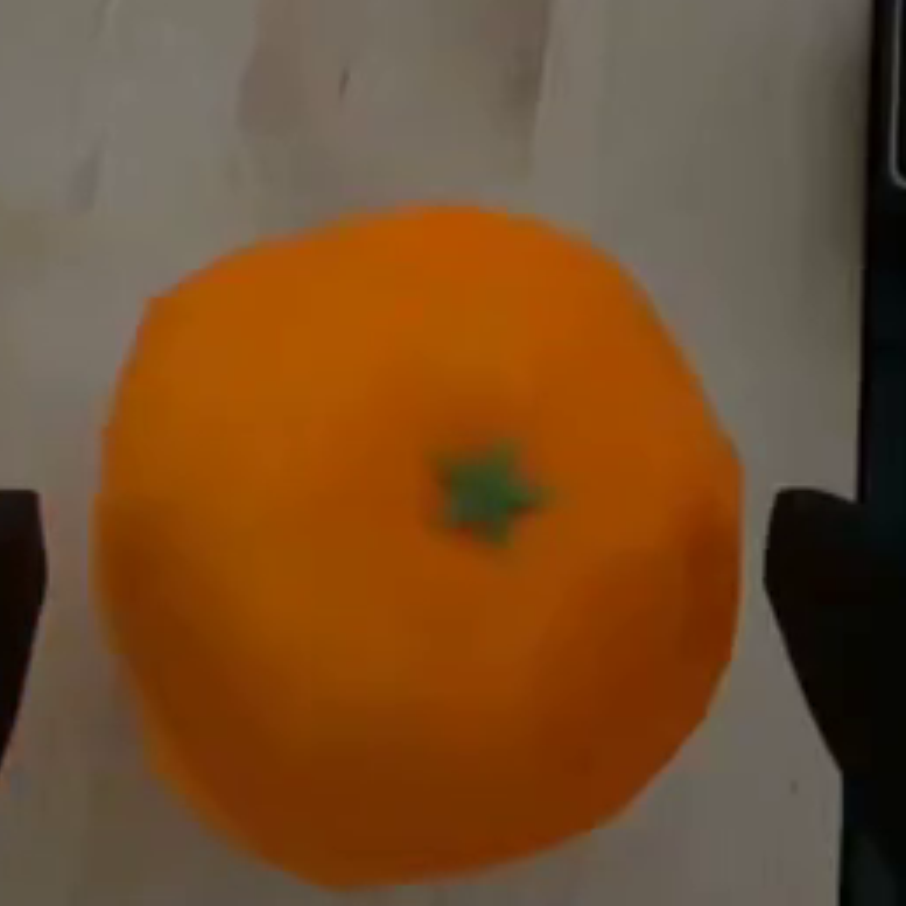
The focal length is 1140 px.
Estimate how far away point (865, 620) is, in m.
0.090
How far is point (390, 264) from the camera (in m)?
0.117
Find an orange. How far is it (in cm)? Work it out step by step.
Pixel: (418, 533)
Edge pixels: (333, 222), (509, 859)
Apparent span = sqrt((509 - 333)^2 + (859 - 222)^2) = 661 px
Actual span: about 6.8 cm
Distance from the camera = focal length * actual span / apparent span = 1140 * 6.8 / 661 = 11.7 cm
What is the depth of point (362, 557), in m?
0.107
